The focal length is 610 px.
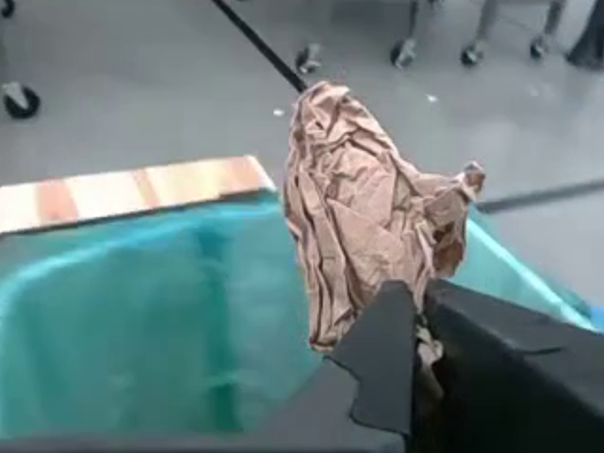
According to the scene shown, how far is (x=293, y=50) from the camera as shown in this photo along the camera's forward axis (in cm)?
310.0

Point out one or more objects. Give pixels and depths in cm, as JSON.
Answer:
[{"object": "crumpled brown paper wad", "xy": [369, 214], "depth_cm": 12.3}]

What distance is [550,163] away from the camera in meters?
2.473

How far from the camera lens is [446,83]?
299.7 centimetres

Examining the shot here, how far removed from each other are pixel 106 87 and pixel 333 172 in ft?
8.593

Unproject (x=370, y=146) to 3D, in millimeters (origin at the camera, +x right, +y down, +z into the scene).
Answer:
(15, -17, 130)

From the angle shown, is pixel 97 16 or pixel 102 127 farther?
pixel 97 16

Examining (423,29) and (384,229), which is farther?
(423,29)

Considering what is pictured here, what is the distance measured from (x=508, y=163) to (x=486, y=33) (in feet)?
3.738

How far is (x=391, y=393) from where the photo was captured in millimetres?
67

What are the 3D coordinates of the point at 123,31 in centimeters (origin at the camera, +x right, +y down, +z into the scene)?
(-87.2, -96.4, 304.3)

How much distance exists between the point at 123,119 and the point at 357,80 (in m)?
1.135

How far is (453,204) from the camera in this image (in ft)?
0.400

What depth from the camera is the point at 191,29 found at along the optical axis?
3.171m

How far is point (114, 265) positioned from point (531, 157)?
253.1 cm

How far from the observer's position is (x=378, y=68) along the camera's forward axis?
305.2cm

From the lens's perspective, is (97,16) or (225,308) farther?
(97,16)

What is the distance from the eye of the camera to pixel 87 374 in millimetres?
216
